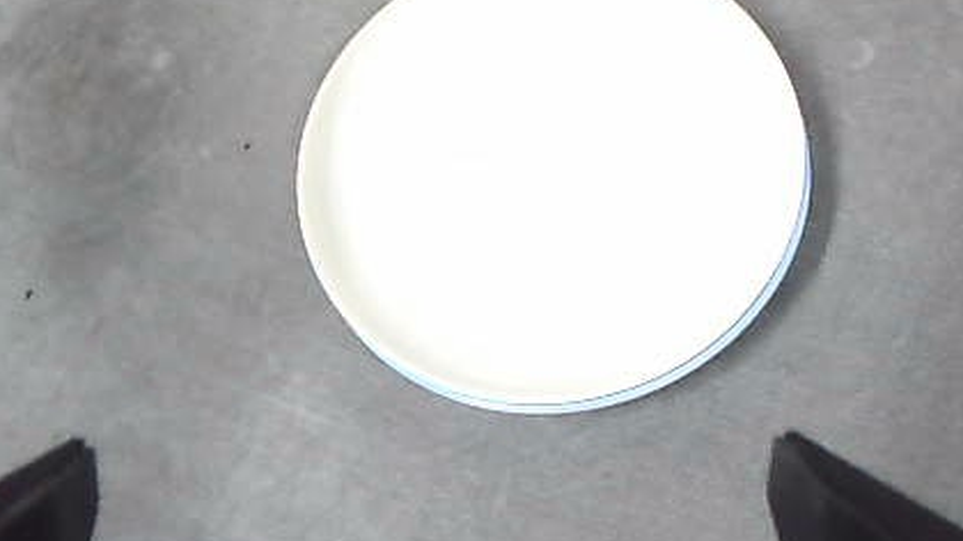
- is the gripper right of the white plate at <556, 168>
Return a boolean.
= False
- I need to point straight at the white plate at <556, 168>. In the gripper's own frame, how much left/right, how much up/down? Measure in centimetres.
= 5.3 right; 6.8 down
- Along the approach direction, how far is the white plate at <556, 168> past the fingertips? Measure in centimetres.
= 31.9
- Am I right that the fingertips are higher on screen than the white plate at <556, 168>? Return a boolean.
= False
